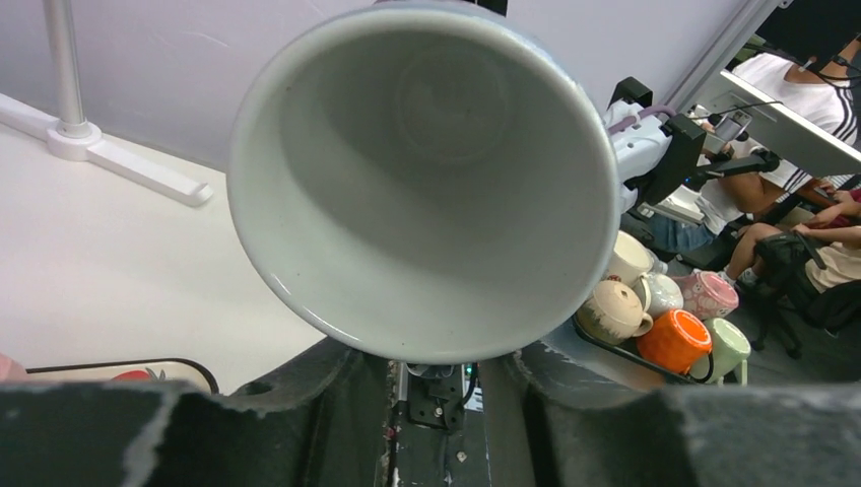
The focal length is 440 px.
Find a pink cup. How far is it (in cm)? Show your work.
Pixel: (710, 294)
Endpoints: (702, 272), (711, 317)
Apparent span = sqrt((711 - 702)^2 + (317 - 272)^2) = 46 px
Actual span ≈ 8.2 cm
Depth = focal length * actual span / apparent span = 440 * 8.2 / 46 = 78.4 cm
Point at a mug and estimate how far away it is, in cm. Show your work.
Pixel: (673, 345)
Endpoints: (654, 363), (698, 319)
Apparent span = sqrt((698 - 654)^2 + (363 - 319)^2) = 62 px
Actual span ≈ 10.4 cm
Depth = focal length * actual span / apparent span = 440 * 10.4 / 62 = 73.8 cm
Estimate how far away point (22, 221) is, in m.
0.476
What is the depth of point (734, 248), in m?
2.334
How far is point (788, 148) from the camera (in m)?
0.828
